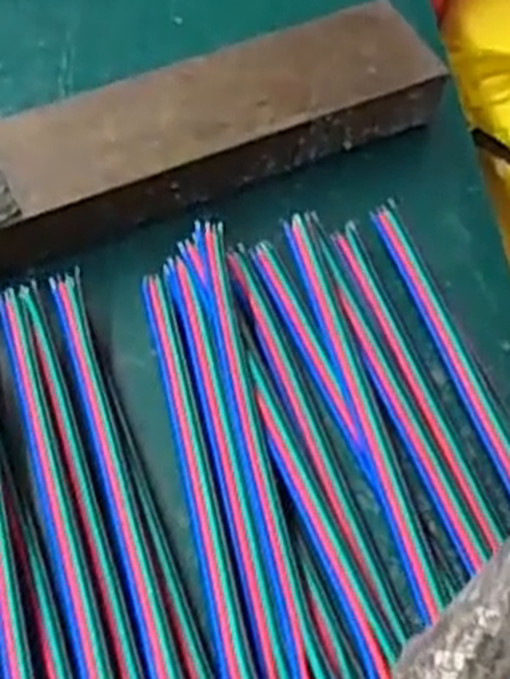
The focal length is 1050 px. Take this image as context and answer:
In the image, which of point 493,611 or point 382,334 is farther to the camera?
point 382,334

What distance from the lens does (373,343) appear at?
22.1 centimetres

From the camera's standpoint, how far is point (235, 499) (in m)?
0.203

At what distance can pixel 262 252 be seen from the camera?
228mm

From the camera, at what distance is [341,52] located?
243 millimetres

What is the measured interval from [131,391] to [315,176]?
0.232ft

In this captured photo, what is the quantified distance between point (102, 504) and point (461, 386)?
7.8 cm

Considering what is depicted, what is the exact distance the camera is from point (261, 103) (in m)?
0.232

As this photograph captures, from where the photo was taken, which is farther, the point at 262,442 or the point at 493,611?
the point at 262,442

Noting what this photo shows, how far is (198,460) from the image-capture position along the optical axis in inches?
8.13

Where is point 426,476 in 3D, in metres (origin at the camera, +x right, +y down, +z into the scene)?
(0.033, 0.026, 0.210)

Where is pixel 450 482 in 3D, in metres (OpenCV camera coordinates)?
(0.037, 0.027, 0.209)

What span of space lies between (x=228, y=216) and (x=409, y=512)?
78mm

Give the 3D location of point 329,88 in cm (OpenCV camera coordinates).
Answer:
(1.7, -5.7, 23.6)

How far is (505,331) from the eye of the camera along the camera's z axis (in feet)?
0.755

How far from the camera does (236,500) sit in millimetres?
203

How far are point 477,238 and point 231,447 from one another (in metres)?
0.079

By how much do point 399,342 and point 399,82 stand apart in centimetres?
6.2

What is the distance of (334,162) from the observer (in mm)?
247

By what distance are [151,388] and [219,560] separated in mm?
38
